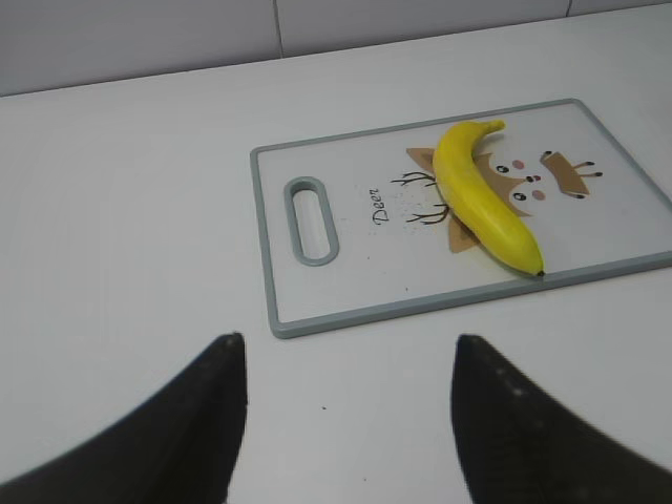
Along the tool axis, the cutting board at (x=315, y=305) sits beyond the tool tip by 0.263 metres.
In this image, the cutting board sits on the gripper's left.
